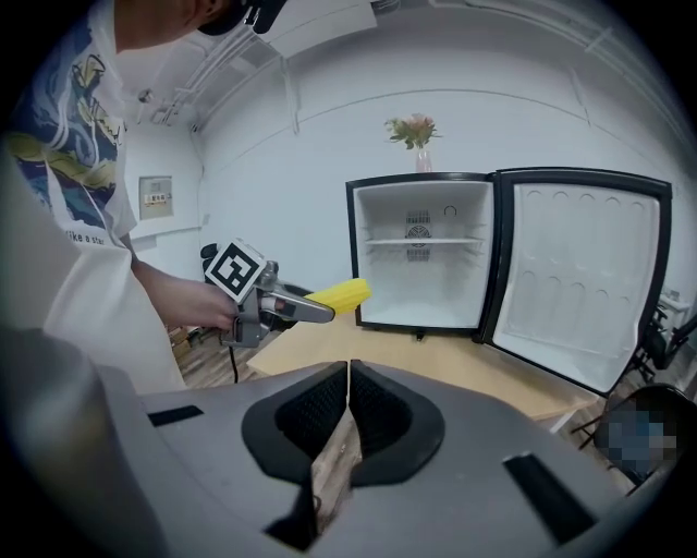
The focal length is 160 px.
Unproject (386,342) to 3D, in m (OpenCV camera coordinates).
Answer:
(0.113, 0.201, 0.496)

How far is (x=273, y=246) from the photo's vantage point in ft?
4.923

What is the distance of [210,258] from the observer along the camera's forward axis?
174.3 cm

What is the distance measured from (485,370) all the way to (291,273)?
1534 mm

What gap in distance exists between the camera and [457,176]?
0.331 meters

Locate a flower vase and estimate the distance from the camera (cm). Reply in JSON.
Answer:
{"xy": [415, 135], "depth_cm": 44.1}

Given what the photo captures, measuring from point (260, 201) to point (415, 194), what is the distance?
150.6 cm

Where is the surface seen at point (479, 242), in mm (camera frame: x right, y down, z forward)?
(379, -108, 405)

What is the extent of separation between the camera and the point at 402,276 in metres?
0.658

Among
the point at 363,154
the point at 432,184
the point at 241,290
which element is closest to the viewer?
the point at 241,290

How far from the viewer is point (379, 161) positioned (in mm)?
993

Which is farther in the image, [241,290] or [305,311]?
[305,311]

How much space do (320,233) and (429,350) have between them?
3.741 ft

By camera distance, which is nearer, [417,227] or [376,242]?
[376,242]

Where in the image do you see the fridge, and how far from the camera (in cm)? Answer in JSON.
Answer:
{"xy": [419, 253], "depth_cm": 61.1}

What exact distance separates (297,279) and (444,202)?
133.9cm

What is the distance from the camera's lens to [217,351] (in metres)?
1.474

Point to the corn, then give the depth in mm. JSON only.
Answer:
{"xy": [339, 292], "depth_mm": 262}

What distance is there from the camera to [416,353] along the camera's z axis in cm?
43.3

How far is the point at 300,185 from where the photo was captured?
4.041ft
